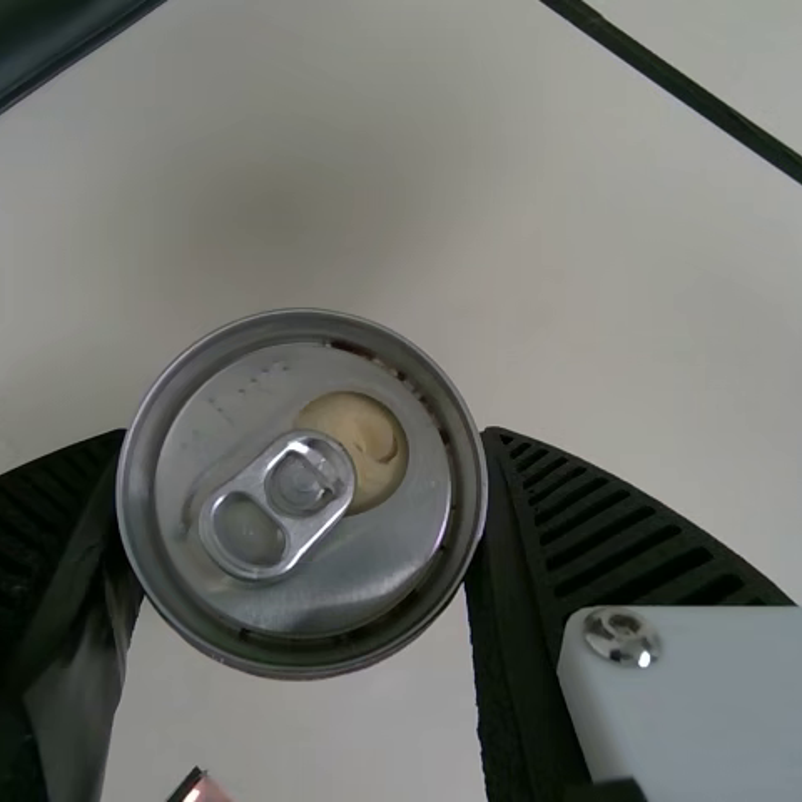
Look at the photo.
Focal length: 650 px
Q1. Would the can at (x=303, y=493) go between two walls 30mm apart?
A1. No

